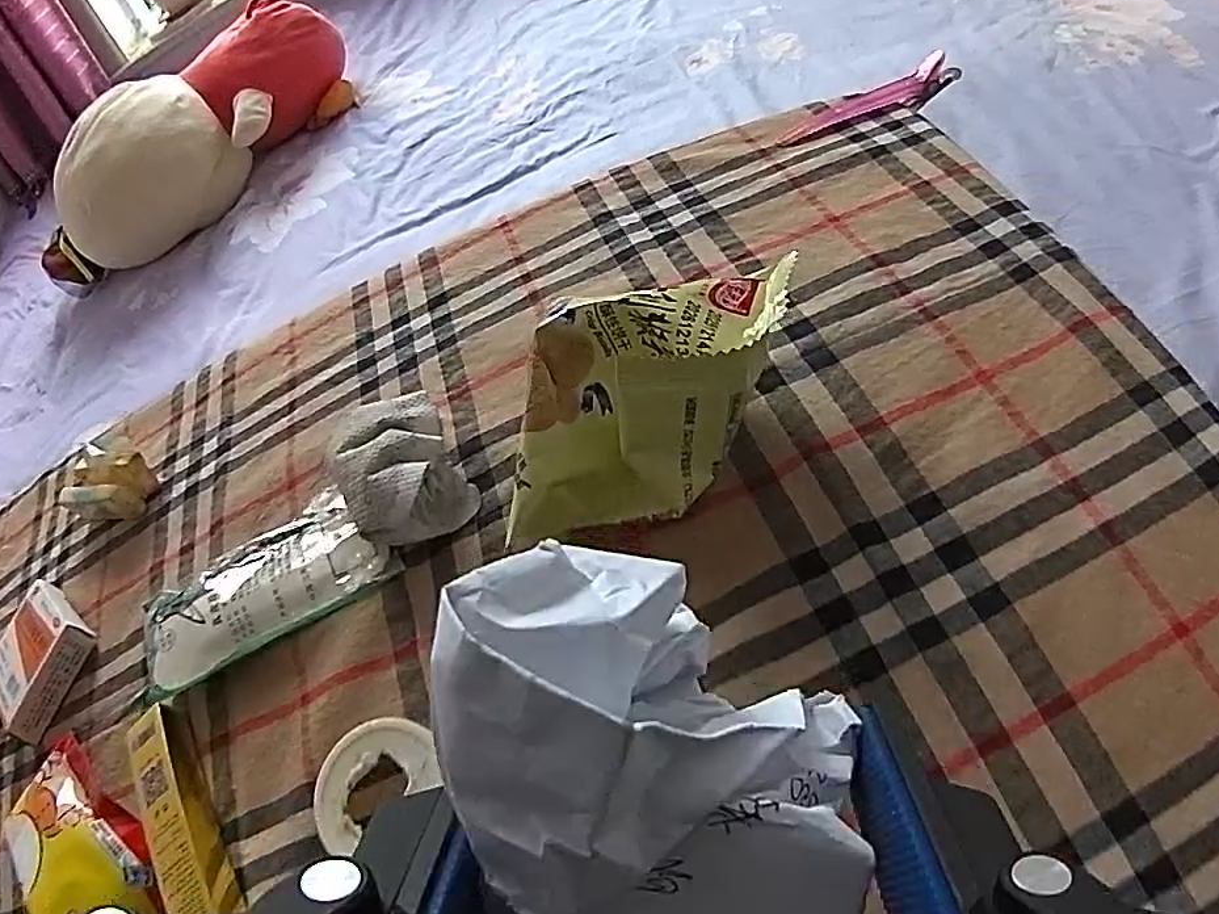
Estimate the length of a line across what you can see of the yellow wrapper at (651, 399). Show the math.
Physical size: about 5.5 cm
Opposite edges: (627, 293), (678, 514)
Apparent size = sqrt((678 - 627)^2 + (514 - 293)^2) = 227 px
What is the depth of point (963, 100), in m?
0.682
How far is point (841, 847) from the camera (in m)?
0.088
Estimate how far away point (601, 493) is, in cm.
19.5
